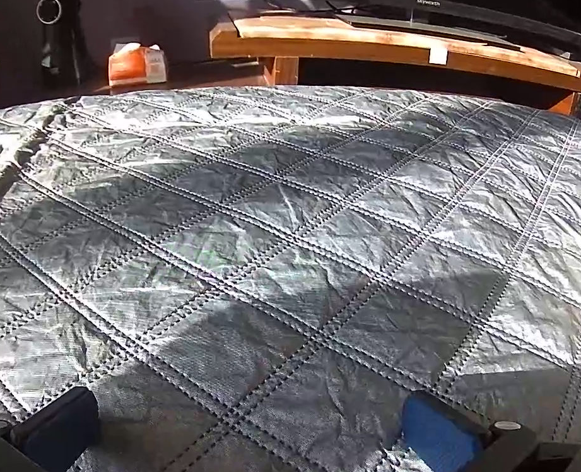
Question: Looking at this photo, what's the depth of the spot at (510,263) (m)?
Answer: 0.235

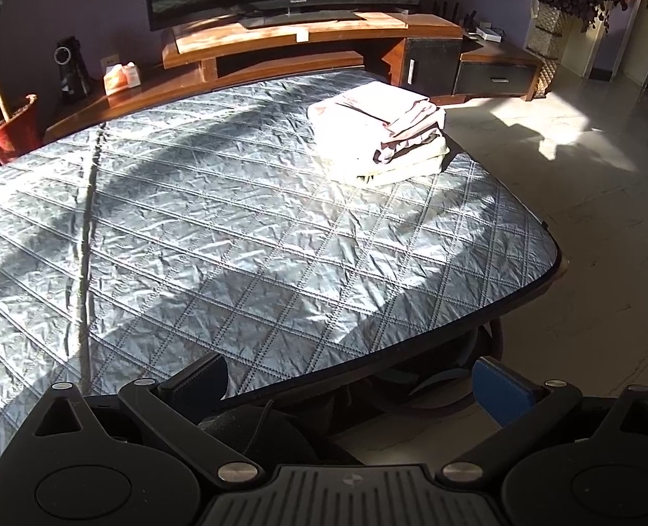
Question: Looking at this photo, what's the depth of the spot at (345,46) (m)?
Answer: 1.296

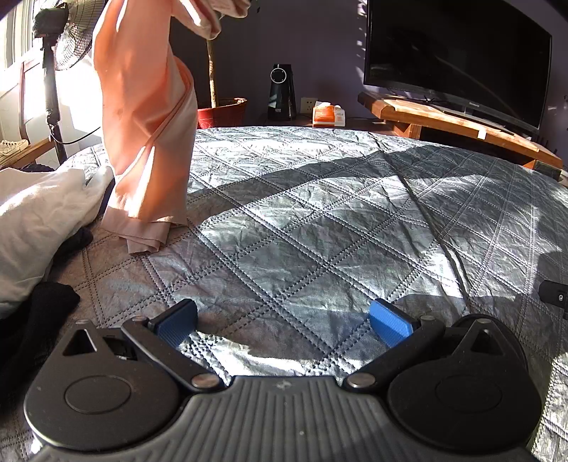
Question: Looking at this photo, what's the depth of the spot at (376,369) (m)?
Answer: 0.063

